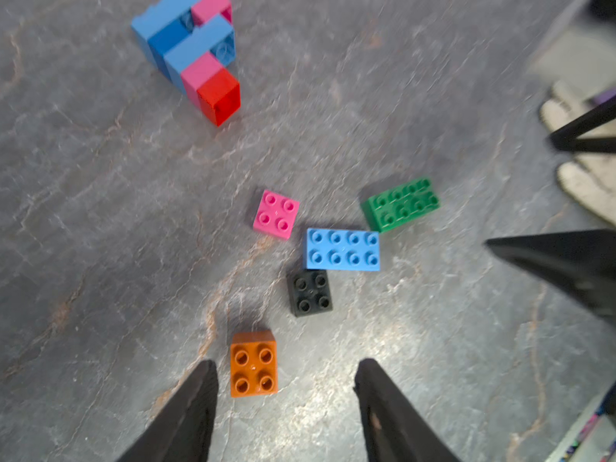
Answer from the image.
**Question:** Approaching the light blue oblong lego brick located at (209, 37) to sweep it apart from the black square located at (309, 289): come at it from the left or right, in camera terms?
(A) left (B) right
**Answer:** (B)

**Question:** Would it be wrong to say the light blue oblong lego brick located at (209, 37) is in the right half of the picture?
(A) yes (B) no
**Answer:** (A)

